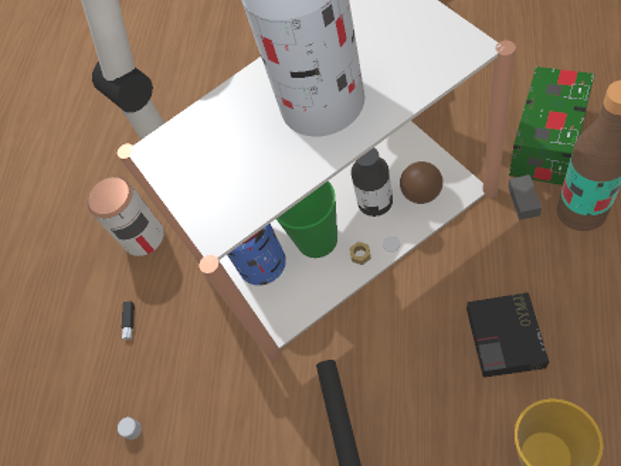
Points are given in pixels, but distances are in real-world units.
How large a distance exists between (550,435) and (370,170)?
0.37 meters

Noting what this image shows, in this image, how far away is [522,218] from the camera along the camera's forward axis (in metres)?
0.87

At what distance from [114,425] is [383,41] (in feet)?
1.90

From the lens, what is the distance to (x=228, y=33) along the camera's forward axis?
3.750 feet

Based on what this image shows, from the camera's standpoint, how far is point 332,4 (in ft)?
1.74

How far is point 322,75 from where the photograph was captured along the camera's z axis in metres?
0.58

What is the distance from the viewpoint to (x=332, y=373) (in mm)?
793

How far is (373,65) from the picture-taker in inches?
27.12

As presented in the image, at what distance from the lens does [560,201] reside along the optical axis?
33.14 inches

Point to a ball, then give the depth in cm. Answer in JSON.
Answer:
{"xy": [421, 183], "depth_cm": 85.9}

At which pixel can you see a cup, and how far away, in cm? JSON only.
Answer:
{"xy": [308, 213], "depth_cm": 89.8}

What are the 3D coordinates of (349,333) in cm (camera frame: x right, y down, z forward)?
(5.0, 13.0, 83.9)

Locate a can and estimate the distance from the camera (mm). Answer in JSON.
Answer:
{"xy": [125, 216], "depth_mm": 862}

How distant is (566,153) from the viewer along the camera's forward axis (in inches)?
32.50

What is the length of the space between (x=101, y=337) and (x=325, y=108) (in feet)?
1.62

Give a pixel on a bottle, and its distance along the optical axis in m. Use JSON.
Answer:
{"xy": [600, 160], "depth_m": 0.725}

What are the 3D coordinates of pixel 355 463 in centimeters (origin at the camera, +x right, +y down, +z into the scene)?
(5.0, 26.3, 73.8)
